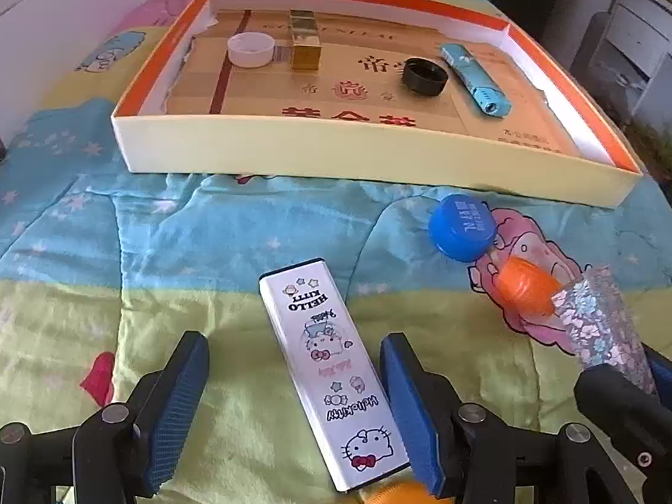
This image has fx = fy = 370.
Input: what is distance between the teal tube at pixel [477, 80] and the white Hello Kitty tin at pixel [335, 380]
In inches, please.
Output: It's about 8.9 in.
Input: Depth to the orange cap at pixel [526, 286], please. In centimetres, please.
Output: Estimated at 12.9 cm.
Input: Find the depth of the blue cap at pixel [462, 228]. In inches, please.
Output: I'd say 5.7 in.
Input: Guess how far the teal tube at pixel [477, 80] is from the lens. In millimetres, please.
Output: Its depth is about 223 mm.
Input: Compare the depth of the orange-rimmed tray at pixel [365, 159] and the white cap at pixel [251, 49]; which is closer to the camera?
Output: The closer one is the orange-rimmed tray.
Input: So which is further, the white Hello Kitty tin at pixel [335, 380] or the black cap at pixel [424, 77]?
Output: It would be the black cap.
